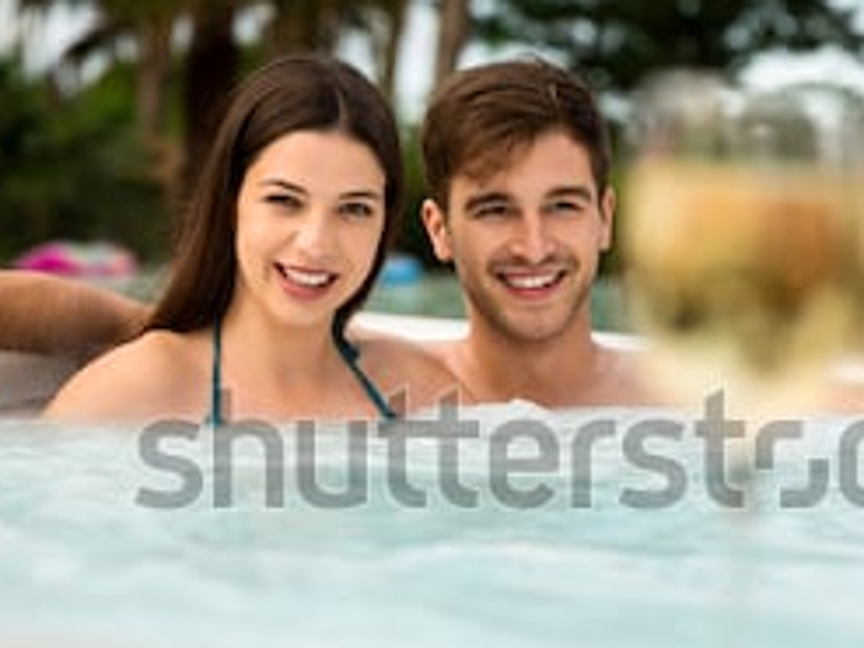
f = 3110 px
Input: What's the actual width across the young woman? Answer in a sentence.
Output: My estimate is 37 cm.
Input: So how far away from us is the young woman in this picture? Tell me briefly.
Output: Roughly 300 cm from the viewpoint.
